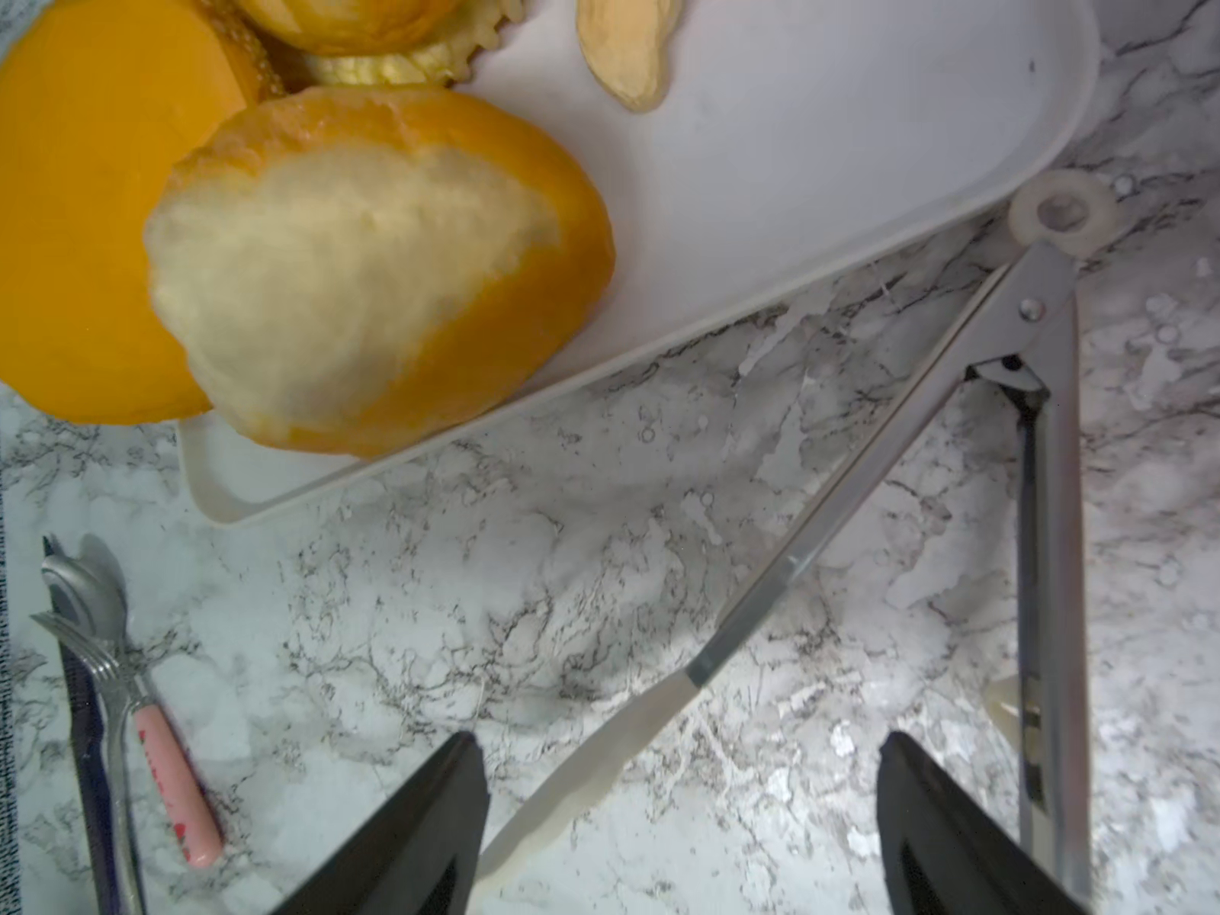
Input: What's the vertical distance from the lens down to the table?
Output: 17.0 cm
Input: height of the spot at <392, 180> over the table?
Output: 7.3 cm
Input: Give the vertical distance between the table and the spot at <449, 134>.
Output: 6.5 cm
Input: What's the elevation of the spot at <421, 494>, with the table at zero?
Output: 0.0 cm
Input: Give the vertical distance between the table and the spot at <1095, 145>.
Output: 0.0 cm
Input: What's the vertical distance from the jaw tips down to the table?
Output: 7.8 cm
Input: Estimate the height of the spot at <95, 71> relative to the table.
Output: 8.2 cm
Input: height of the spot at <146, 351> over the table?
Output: 4.9 cm
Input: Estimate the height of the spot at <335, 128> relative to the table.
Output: 7.8 cm
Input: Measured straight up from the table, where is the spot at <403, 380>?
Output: 5.9 cm
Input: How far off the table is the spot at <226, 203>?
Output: 8.8 cm
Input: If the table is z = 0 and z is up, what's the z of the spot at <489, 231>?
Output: 5.9 cm
